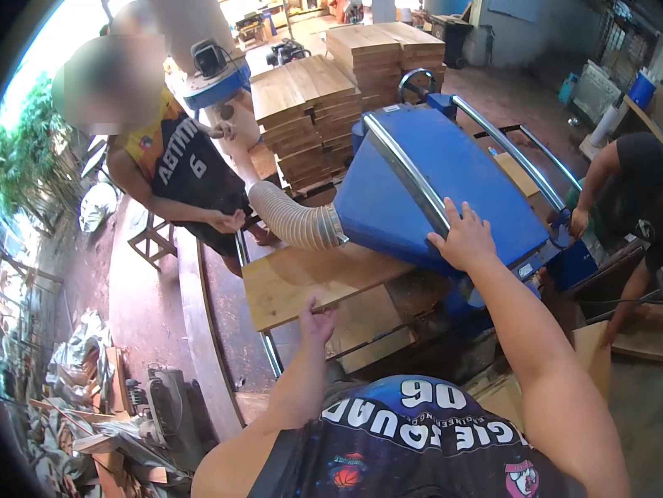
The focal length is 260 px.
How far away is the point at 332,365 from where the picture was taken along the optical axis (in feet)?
4.073

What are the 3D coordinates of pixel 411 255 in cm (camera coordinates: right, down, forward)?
(17.4, 1.4, 53.9)

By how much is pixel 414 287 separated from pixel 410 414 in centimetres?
43.8

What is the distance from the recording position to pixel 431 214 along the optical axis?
1.781 feet

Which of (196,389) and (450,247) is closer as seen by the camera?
(450,247)

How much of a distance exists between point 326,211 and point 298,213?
8.0cm

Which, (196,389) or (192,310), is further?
(192,310)

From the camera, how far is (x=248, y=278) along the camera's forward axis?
0.740 meters

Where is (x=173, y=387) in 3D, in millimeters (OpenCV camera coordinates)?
(-942, 771, 1100)

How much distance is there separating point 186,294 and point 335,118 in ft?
4.800

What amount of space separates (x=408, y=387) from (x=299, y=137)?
99.5 cm

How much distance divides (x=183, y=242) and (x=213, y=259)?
0.938 ft

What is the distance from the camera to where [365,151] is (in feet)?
2.204

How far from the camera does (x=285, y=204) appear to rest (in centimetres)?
70.5

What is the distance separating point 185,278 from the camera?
1613 millimetres

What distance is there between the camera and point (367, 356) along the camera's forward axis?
1.105 meters

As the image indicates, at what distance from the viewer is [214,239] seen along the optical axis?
1.077 meters

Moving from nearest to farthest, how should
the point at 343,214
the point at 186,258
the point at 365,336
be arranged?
the point at 343,214
the point at 365,336
the point at 186,258

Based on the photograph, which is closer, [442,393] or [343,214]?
[442,393]

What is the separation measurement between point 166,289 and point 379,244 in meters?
1.821

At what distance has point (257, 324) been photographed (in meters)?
0.691

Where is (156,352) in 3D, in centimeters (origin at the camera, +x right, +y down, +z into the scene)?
(-138.2, 76.1, 150.5)

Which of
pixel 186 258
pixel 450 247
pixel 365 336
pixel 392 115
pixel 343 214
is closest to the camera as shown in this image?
pixel 450 247
